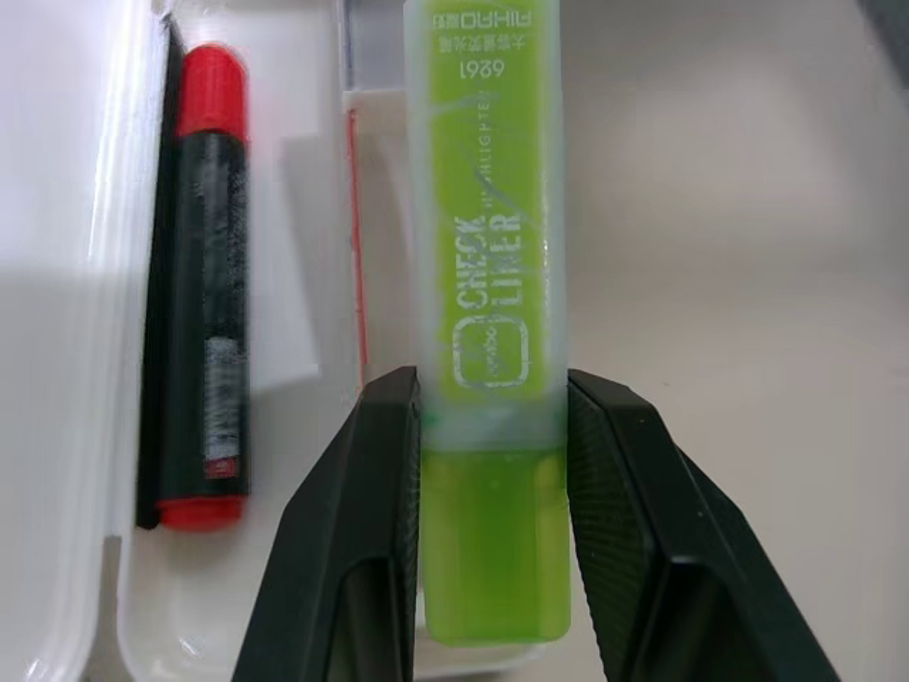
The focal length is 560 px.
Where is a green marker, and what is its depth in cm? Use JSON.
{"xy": [485, 81], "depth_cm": 8.5}
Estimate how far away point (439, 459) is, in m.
0.089
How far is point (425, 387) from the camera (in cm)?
8.9
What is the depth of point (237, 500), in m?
0.117
